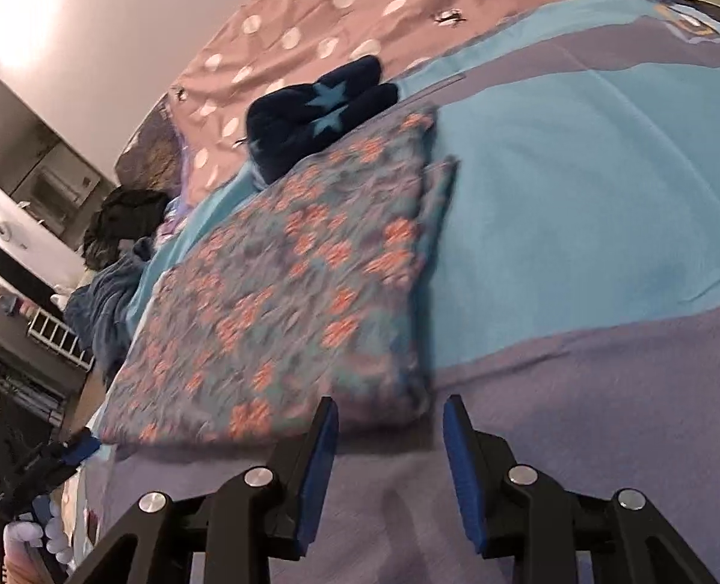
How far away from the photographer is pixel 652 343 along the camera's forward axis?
10.4cm

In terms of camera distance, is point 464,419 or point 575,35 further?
point 575,35

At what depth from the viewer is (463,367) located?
0.148 metres

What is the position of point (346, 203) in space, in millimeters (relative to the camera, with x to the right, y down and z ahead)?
(-11, -65, 270)

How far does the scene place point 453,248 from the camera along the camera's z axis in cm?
19.2

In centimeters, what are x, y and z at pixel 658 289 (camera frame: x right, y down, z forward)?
(11.9, -0.3, 11.3)

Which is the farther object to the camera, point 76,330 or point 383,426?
point 76,330

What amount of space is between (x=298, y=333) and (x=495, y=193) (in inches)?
5.42

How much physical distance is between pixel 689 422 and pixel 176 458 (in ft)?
1.019

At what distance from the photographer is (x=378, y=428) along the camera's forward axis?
155mm

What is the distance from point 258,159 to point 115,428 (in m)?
0.365

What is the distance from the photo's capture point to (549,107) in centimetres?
22.0

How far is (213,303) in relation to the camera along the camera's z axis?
0.320m

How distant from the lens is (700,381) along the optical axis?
0.279 ft

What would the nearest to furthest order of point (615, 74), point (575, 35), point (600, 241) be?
point (600, 241), point (615, 74), point (575, 35)

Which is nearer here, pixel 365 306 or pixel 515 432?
pixel 515 432

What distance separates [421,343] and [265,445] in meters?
0.103

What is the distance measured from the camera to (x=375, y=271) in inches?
7.84

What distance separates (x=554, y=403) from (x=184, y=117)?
144.8 cm

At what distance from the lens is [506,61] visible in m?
0.316

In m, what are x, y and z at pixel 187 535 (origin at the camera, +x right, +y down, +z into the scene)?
(-0.040, 0.053, 0.063)

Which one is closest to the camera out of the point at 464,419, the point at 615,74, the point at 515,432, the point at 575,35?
the point at 464,419

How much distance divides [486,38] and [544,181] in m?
0.552
